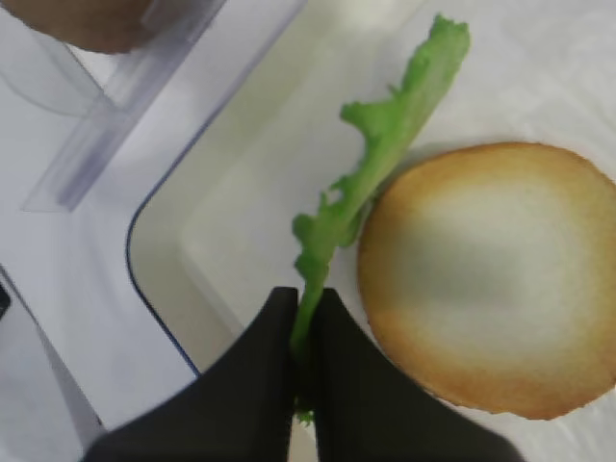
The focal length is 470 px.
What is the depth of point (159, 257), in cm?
23.4
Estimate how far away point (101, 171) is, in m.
0.268
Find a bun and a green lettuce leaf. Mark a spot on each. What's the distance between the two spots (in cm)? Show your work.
Bun: pixel (491, 279), depth ≈ 16.3 cm
Green lettuce leaf: pixel (385, 155), depth ≈ 14.0 cm
Difference across the image ≈ 5.7 cm
Depth difference = 16.3 - 14.0 = 2.3 cm
Straight-line distance = sqrt(difference across the image^2 + depth difference^2) = sqrt(5.7^2 + 2.3^2) = 6.1 cm
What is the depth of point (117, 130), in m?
0.262
